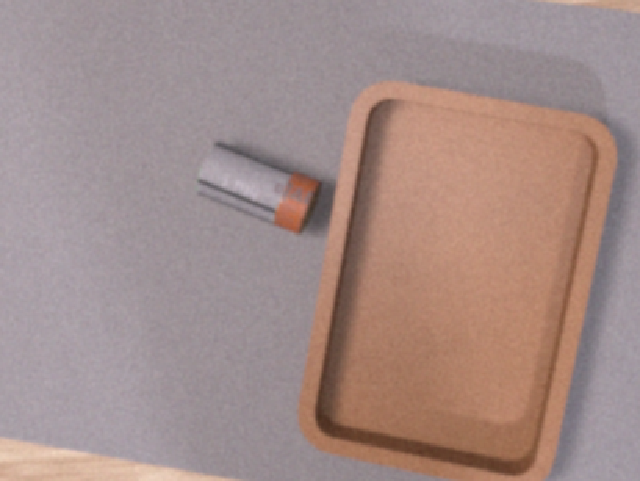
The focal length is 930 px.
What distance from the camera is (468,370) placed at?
425 millimetres

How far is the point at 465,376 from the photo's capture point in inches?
16.74

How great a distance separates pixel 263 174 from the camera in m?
0.409

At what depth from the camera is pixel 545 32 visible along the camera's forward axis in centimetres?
40.5

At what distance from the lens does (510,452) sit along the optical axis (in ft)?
1.397

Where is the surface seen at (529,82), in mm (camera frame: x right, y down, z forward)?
(93, -70, 408)

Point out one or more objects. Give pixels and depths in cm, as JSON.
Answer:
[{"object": "tray", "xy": [456, 284], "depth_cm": 42.1}, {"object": "battery", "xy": [258, 187], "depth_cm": 40.7}]

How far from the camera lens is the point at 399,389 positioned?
0.431 metres

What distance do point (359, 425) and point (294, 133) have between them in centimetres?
13.8

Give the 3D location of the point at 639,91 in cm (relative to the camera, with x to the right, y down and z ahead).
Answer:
(14.0, -6.5, 40.1)

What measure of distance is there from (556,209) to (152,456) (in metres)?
0.225

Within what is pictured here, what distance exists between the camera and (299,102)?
426mm

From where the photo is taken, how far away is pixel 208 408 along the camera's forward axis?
0.451m
